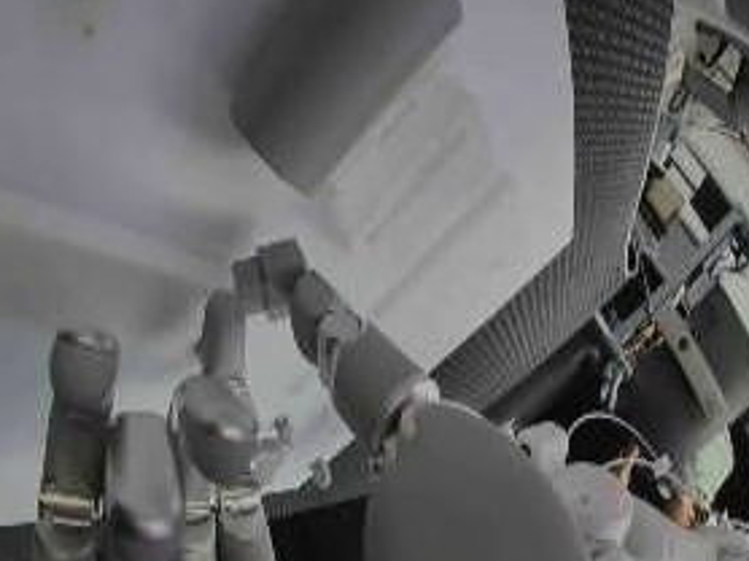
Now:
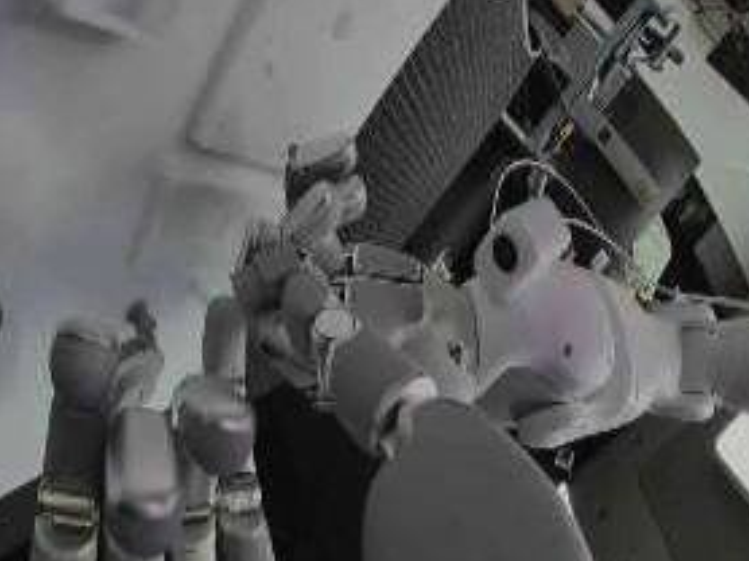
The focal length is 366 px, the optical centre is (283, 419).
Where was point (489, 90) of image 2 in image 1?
[587, 296]
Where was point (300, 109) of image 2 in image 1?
[447, 309]
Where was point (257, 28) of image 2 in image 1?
[441, 254]
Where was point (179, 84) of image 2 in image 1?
[381, 281]
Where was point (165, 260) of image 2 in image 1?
[318, 391]
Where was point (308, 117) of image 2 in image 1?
[449, 315]
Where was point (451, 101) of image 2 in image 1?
[554, 306]
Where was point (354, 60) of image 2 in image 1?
[493, 279]
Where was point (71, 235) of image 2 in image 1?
[271, 357]
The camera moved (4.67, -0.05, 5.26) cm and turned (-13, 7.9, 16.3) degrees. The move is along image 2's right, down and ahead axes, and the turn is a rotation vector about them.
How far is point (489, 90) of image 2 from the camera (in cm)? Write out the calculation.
Same point in image 1: (587, 296)
Lens distortion: too large to triangulate
Estimated depth ≈ 37.9 cm
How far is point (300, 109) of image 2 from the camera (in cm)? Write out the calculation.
Same point in image 1: (447, 309)
Lens distortion: too large to triangulate
Estimated depth ≈ 18.8 cm
